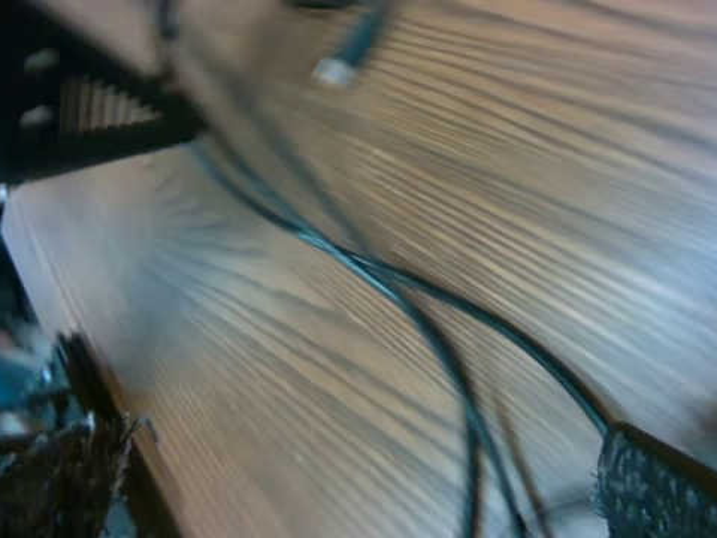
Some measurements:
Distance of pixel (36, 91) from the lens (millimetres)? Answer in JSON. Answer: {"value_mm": 177}
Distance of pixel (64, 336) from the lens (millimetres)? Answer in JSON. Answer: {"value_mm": 516}
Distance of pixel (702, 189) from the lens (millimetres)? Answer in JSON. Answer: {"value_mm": 146}
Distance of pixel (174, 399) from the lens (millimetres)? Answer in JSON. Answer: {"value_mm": 353}
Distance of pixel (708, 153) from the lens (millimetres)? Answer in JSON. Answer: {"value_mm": 145}
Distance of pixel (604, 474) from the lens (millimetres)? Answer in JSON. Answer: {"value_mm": 94}
